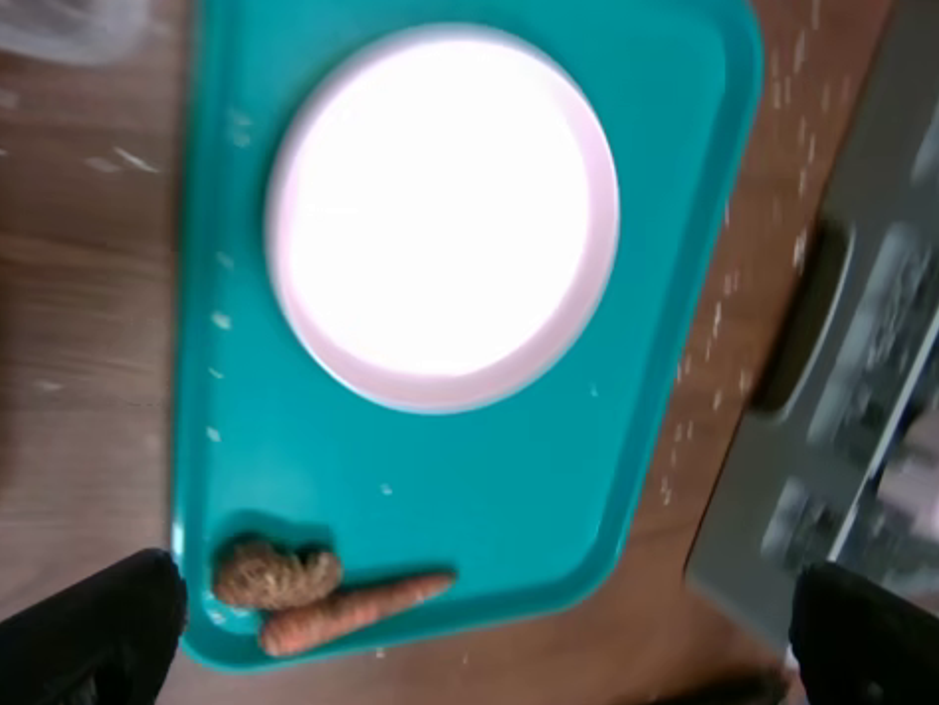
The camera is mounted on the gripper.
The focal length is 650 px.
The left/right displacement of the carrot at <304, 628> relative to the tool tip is 10.4 centimeters to the left.
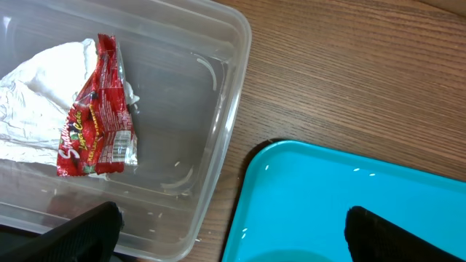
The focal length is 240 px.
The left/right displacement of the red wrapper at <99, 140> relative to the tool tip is 12.8 centimeters to the left.
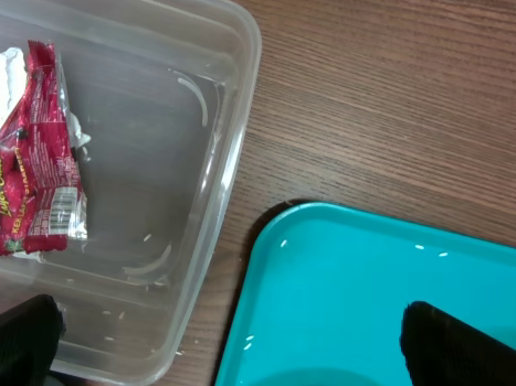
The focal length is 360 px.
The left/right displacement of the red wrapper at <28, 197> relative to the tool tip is 12.7 centimeters to the left.
